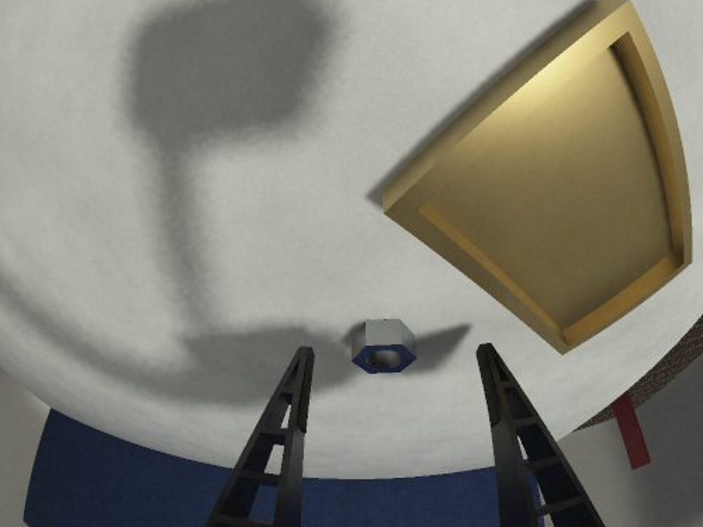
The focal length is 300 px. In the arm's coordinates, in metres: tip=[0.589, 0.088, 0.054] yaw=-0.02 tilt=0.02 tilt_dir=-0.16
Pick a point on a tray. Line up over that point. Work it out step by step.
Tray: at (560, 181)
Going straight down, the gripper lands at: (395, 326)
Error right in the image ≈ 0.050 m
Error up in the image ≈ 0.077 m
Image right, in the arm's axes = (cos(yaw), sin(yaw)) = (cos(-0.02), sin(-0.02)) = (1.000, -0.020)
Image up, in the arm's axes = (-sin(yaw), cos(yaw)) = (0.020, 1.000)
Move = error right × image right + error up × image up = 0.050 × (1.000, -0.020) + 0.077 × (0.020, 1.000) = (0.052, 0.076) m
Goal = tip + move = (0.589, 0.088) + (0.052, 0.076) = (0.641, 0.164) m
Distance to move = √(0.052² + 0.076²) = 0.092 m
Lined up before the move (within 0.02 m)? 0.092 ≥ 0.02, so no
